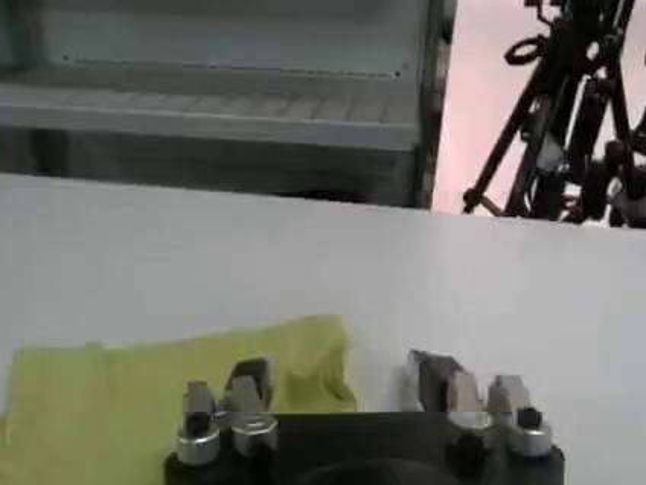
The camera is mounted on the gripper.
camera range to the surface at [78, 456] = 185 millimeters
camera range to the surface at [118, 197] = 395 millimeters
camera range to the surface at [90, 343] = 241 millimeters
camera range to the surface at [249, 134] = 847 millimeters
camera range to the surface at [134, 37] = 1179 millimeters
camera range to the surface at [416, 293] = 281 millimeters
